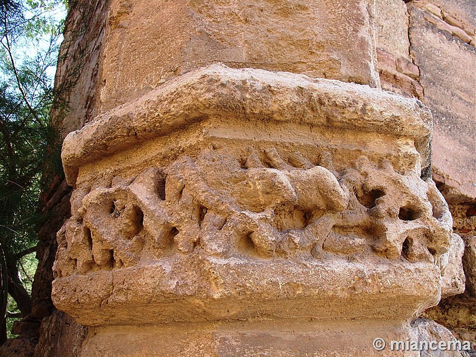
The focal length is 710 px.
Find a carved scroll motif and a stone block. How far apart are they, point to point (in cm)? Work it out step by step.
Carved scroll motif: at (254, 213), depth ~ 113.2 cm
Stone block: at (454, 269), depth ~ 164.4 cm
Difference in the image plane ~ 50.1 cm
Depth difference = 164.4 - 113.2 = 51.2 cm
Straight-line distance = sqrt(difference in the image plane**2 + depth difference**2) = sqrt(50.1**2 + 51.2**2) = 71.6 cm
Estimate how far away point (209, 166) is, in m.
1.155
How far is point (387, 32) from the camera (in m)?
1.948
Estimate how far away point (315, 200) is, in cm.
117.0
